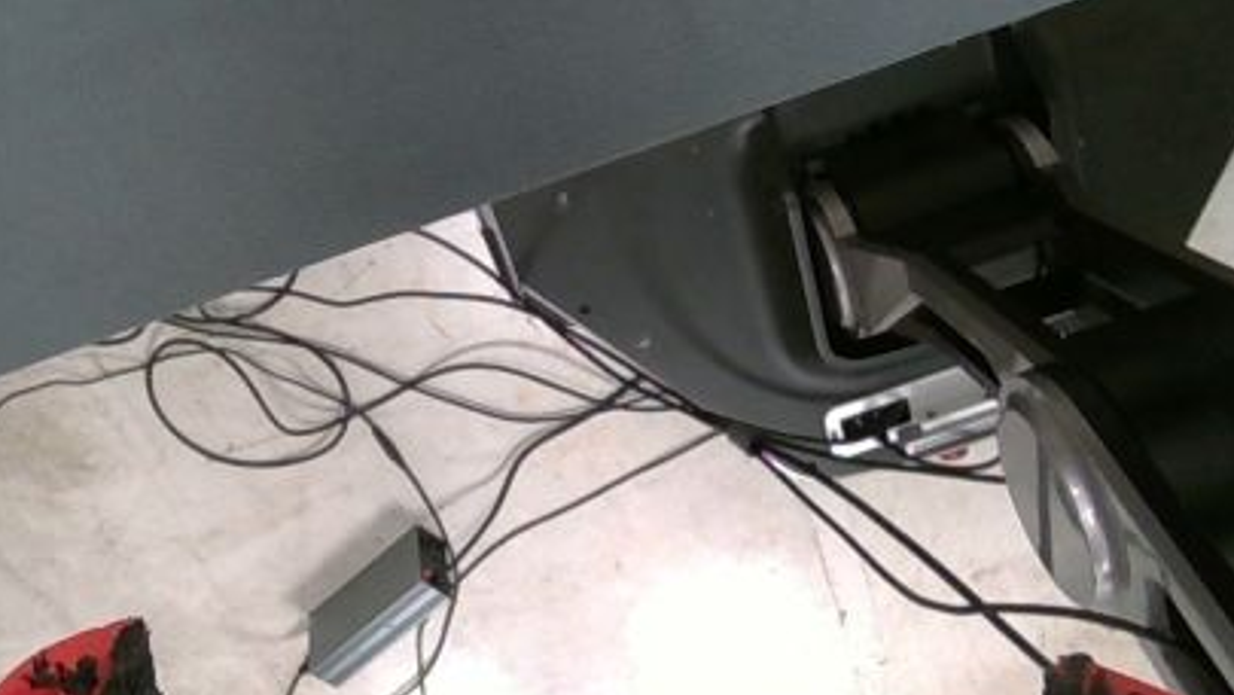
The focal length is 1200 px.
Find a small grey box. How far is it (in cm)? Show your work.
Location: (358, 623)
Edge pixels: (307, 667), (444, 550)
Size in pixels = √((444 − 307)² + (667 − 550)²) = 180 px
Real size ≈ 24.2 cm
Distance = focal length × real size / size in pixels = 1200 × 24.2 / 180 = 161.3 cm
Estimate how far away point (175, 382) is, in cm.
139.6
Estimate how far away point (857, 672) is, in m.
1.886
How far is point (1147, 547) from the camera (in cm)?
47.7
